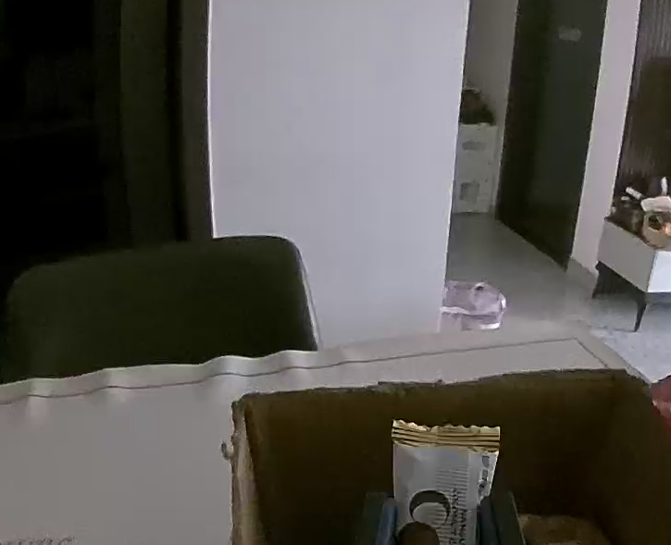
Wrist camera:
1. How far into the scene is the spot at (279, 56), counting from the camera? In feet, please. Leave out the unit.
4.0
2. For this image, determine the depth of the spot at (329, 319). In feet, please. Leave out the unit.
4.9
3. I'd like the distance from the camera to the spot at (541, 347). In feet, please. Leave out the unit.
2.0
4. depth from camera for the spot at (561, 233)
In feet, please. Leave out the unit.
9.4
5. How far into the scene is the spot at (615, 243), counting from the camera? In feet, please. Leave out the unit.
7.5
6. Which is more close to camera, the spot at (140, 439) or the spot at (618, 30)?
spot at (140, 439)
